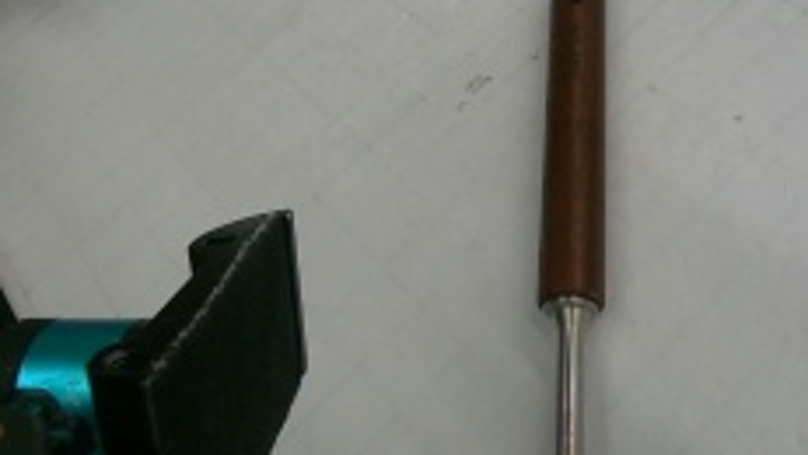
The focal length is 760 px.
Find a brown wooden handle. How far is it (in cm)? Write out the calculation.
Location: (575, 64)
Edge pixels: (547, 125), (603, 125)
Span in the image = 603 − 547 = 56 px
Actual span ≈ 1.6 cm
Depth = focal length × actual span ÷ span in the image = 760 × 1.6 ÷ 56 = 21.7 cm
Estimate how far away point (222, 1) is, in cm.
31.3
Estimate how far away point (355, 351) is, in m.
0.213
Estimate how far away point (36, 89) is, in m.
0.320
